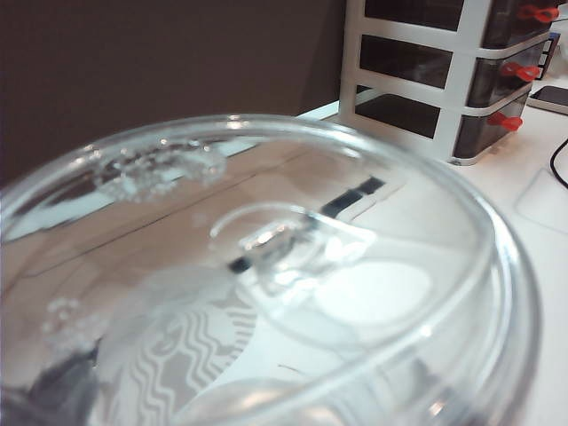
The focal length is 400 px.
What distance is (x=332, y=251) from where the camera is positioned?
0.929 ft

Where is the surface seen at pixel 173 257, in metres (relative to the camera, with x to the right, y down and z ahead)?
(-0.080, 0.030, 0.274)

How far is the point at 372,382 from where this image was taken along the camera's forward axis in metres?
0.202

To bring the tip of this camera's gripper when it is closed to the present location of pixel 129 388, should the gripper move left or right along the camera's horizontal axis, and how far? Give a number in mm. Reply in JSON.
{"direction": "left", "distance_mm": 70}

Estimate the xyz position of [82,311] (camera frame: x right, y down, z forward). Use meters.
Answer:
(-0.122, 0.057, 0.236)

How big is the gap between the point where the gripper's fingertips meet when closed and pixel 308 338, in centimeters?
13.3

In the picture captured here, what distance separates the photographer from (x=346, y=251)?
0.931 feet

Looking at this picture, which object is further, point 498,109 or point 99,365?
point 498,109

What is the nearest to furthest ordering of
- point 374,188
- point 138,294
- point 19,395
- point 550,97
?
point 19,395
point 138,294
point 374,188
point 550,97

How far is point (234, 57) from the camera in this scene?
1.142 ft

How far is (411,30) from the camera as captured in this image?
0.372 m

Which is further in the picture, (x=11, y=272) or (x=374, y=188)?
(x=374, y=188)

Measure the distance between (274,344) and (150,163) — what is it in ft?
0.686

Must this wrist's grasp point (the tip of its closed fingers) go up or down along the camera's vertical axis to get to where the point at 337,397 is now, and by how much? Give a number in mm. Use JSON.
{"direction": "down", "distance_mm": 51}

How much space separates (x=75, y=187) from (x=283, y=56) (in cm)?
21.8

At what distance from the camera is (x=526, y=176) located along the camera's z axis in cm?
37.6

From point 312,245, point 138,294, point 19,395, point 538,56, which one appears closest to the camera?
point 19,395

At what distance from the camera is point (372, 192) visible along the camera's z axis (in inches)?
13.72

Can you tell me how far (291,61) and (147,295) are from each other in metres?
0.264

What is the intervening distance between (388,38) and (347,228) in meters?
0.209

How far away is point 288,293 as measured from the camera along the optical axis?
250mm

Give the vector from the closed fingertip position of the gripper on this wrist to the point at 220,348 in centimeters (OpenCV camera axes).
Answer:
(-2.9, 3.4, 12.1)

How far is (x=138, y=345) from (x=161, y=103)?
191 millimetres

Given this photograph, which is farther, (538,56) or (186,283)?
(538,56)

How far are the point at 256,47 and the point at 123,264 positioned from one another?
0.217 m

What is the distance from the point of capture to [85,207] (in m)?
0.315

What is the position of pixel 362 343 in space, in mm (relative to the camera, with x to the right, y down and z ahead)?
(39, 71, 222)
